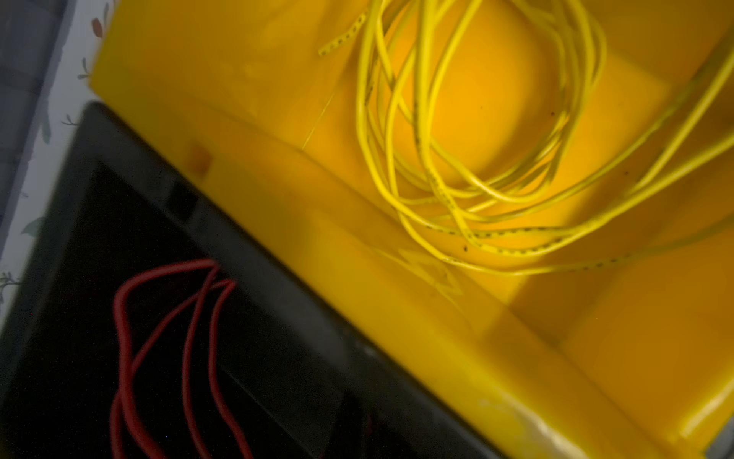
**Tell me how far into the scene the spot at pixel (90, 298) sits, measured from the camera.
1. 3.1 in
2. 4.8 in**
1

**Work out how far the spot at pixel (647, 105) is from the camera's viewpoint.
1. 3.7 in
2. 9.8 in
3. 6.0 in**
1

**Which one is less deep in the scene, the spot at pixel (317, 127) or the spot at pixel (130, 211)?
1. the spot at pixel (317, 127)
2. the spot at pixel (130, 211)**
2

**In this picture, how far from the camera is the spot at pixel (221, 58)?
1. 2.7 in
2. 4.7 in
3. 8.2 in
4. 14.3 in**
1

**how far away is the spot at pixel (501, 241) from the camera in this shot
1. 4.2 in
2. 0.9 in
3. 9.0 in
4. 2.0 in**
1

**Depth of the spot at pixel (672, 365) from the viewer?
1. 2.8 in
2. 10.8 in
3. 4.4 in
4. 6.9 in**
1

